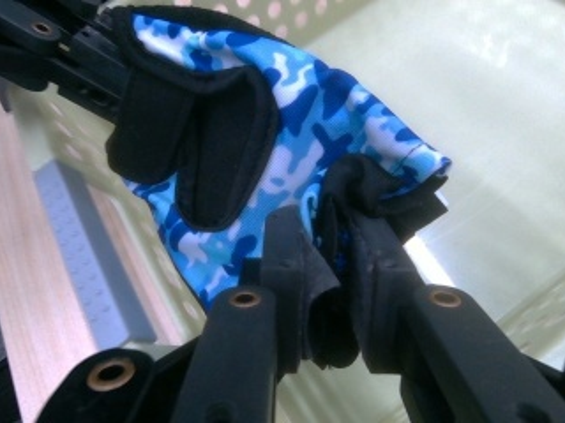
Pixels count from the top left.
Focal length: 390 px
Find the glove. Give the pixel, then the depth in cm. (283,133), 9.1cm
